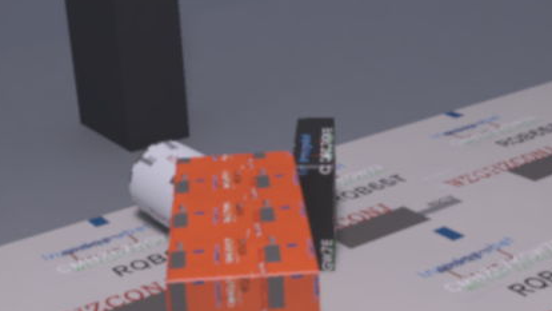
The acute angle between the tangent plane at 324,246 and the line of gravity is 0°.
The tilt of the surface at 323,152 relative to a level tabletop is 0°.
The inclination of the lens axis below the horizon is 21°.
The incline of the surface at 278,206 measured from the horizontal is 0°.
